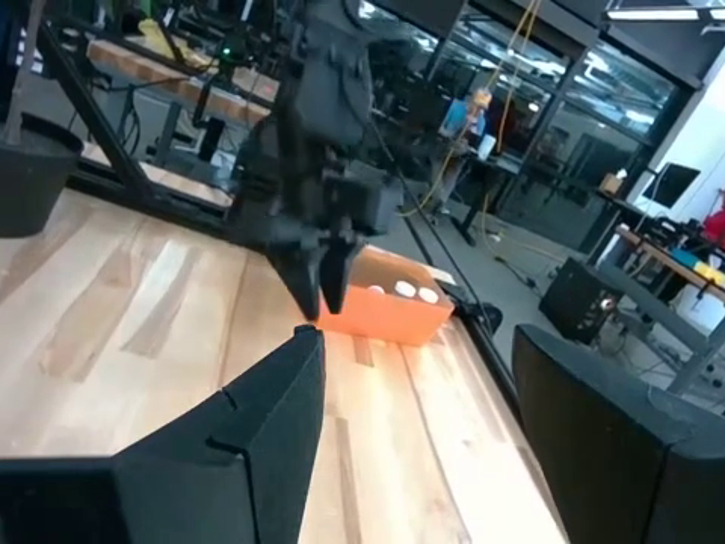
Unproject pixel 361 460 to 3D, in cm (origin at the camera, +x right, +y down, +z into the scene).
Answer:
(0.0, 16.1, 42.5)

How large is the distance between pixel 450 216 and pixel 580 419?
4.884m

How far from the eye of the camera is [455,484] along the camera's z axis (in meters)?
0.446

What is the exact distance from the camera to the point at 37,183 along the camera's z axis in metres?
0.472

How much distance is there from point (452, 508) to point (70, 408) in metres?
0.307

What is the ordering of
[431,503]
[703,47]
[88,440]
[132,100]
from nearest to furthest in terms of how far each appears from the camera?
1. [88,440]
2. [431,503]
3. [132,100]
4. [703,47]

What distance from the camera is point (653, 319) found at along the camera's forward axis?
3.160 m

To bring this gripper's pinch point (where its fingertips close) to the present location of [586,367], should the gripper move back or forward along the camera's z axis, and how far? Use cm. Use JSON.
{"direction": "back", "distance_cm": 2.8}

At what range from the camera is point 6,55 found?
0.565 meters

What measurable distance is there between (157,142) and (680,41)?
485.9cm

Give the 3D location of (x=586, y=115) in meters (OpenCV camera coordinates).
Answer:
(2.249, -1.567, 4.819)

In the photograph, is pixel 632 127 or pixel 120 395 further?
pixel 632 127

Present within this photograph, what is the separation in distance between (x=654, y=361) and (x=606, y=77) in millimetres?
2885

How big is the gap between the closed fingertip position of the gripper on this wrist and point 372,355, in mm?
476

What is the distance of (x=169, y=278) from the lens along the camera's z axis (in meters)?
0.547

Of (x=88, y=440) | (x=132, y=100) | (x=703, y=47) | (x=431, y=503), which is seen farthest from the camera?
(x=703, y=47)

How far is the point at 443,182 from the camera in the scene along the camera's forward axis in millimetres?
4663

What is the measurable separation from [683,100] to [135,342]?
5781mm

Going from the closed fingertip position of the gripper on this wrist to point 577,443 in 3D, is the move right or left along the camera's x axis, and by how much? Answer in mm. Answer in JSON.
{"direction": "right", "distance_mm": 19}

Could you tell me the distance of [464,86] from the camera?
4.661 meters

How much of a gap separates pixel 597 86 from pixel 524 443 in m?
5.101

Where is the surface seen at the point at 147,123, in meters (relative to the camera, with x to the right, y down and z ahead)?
(-0.988, -0.686, 2.309)

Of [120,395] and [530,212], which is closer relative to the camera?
[120,395]

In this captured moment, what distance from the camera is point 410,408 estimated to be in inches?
20.38

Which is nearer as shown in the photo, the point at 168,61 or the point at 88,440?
the point at 88,440

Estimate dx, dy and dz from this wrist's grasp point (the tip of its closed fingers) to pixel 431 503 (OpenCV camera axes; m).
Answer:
(0.043, 0.177, 0.305)

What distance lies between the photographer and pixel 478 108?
4.029 metres
